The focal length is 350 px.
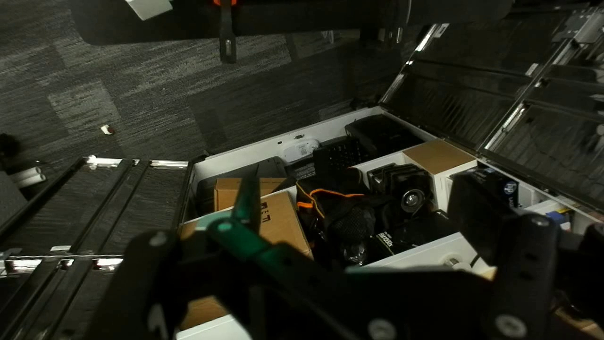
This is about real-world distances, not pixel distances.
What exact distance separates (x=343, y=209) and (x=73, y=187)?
2.916ft

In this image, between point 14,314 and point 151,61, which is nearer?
point 14,314

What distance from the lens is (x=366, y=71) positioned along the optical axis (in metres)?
1.59

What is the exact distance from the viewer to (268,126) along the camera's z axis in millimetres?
1598

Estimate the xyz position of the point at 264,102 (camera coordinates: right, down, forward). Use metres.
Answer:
(-0.177, -0.311, 1.560)

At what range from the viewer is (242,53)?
147.9 centimetres

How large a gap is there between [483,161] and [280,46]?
0.95 meters

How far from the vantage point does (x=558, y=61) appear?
89.3 centimetres

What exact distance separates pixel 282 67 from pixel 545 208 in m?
1.13

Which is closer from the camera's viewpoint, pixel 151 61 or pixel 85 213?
pixel 85 213

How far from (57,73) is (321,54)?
1077 mm

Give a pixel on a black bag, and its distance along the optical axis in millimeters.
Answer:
(349,213), 910 millimeters

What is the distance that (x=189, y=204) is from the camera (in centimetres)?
118.5

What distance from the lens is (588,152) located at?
0.75 m

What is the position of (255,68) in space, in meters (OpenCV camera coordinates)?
(-0.210, -0.447, 1.508)

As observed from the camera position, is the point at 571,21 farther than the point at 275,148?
No

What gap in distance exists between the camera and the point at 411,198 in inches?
38.26

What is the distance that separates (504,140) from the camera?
936 mm
